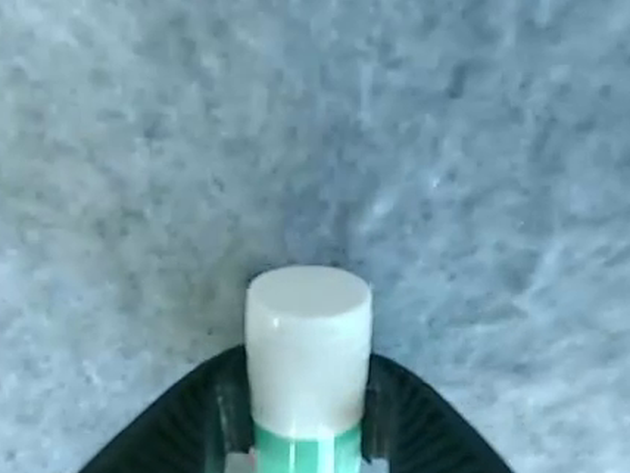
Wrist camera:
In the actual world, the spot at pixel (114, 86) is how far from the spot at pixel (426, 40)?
~0.046 m.

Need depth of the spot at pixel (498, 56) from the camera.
~0.092 m.

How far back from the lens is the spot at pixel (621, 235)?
~0.102 m.

